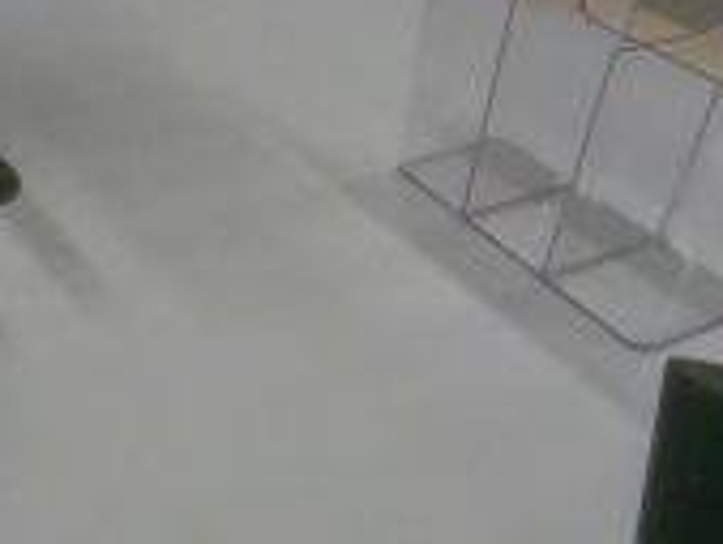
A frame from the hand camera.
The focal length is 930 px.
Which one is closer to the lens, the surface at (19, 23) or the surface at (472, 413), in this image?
surface at (472, 413)
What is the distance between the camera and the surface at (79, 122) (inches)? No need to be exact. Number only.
15
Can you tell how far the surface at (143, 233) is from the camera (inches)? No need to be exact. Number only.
13
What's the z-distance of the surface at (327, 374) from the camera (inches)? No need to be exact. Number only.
11
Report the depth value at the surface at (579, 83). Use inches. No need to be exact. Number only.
11
